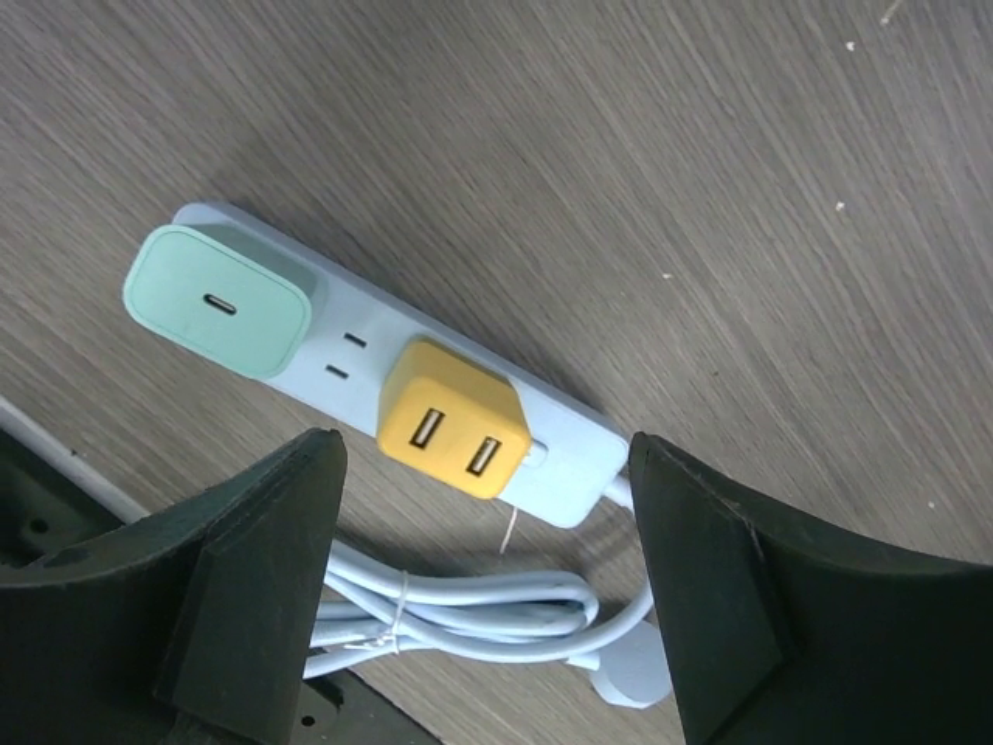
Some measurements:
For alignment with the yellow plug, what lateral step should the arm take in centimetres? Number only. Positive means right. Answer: -0.8
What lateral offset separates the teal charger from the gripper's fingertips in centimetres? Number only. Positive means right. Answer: -6.1
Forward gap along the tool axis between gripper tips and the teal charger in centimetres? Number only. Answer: 2.8
